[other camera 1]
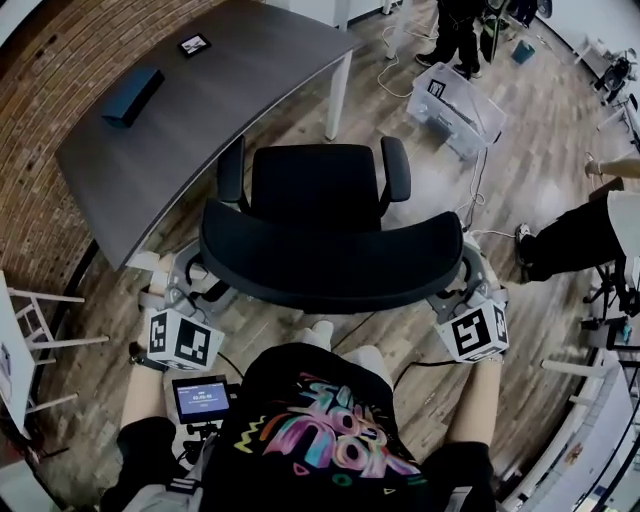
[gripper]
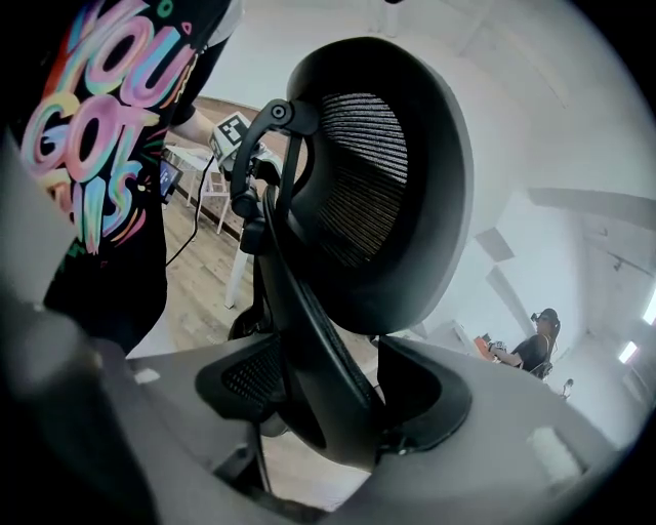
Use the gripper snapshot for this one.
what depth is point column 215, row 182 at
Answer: About 126.4 cm
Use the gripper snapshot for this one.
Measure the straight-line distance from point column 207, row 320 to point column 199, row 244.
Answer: About 84.4 cm
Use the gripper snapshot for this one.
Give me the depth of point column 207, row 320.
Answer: About 87.3 cm
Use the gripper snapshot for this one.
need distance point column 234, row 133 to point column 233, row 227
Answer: About 171.8 cm
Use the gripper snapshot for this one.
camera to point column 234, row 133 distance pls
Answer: About 21.2 cm
